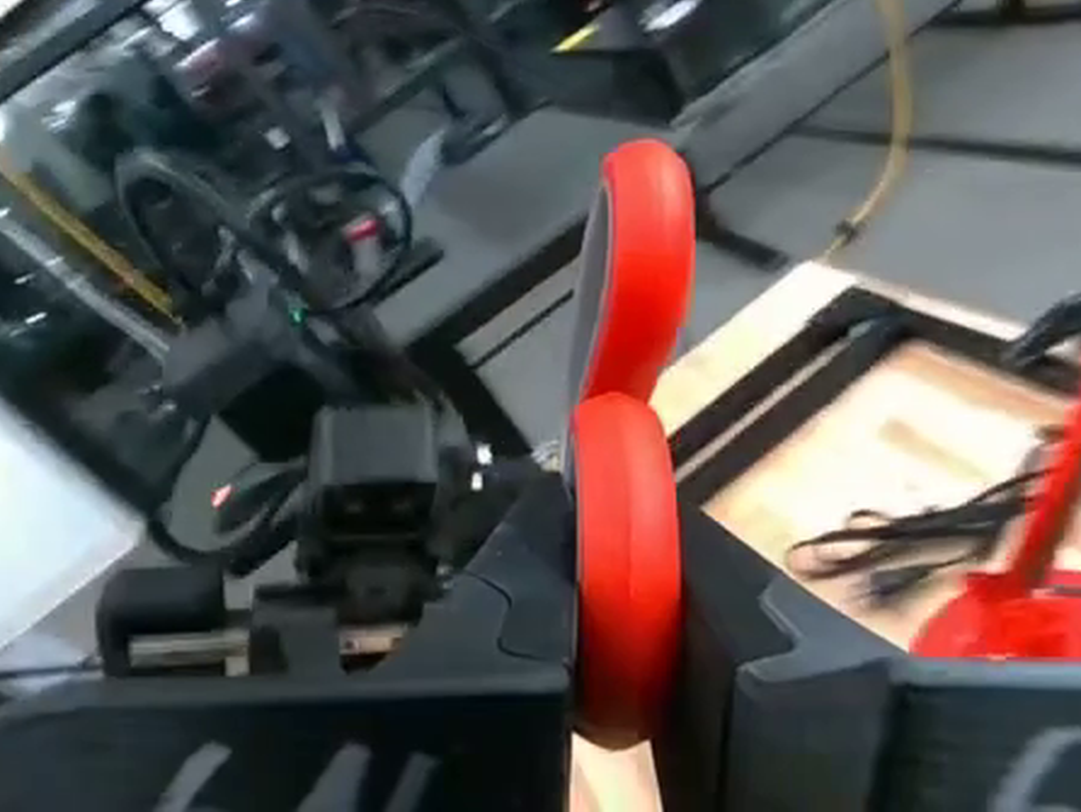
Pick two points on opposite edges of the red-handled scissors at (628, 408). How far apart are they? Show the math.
True size ≈ 7.1 cm
Edge pixels: (617, 745), (637, 142)
Apparent size = √((637 − 617)² + (745 − 142)²) = 603 px
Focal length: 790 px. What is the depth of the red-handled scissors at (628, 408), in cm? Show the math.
Distance = focal length × true size / apparent size = 790 × 7.1 / 603 = 9.3 cm
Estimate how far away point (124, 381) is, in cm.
342.9
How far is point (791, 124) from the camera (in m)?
3.126
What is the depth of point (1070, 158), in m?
2.075
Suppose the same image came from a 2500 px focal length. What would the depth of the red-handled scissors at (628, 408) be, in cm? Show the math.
Distance = focal length × true size / apparent size = 2500 × 7.1 / 603 = 29.4 cm
